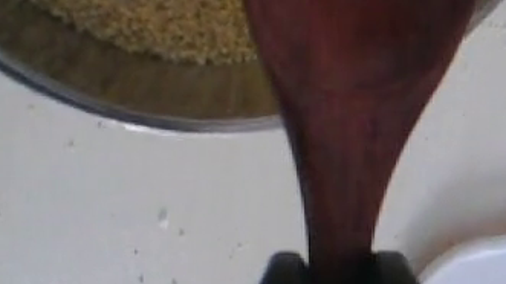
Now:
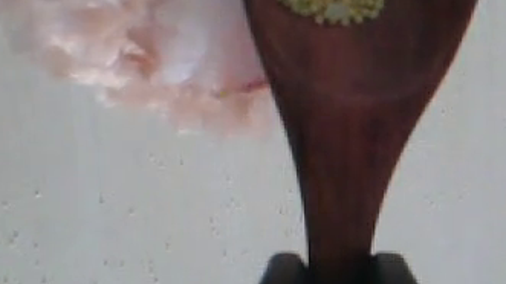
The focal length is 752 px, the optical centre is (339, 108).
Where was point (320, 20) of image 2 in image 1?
moved
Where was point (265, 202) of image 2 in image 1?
out of view
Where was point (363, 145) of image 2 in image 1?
moved
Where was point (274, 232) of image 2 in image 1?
out of view
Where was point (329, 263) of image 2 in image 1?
on the gripper
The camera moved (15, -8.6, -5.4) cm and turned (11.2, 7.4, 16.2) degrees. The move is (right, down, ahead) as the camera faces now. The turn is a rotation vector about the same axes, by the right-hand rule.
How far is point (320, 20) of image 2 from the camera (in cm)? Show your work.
Same point in image 1: it moved, so can't triangulate
Depth ≈ 10.3 cm
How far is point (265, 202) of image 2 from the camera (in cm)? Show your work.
Same point in image 1: out of view, so can't triangulate
Depth ≈ 40.0 cm
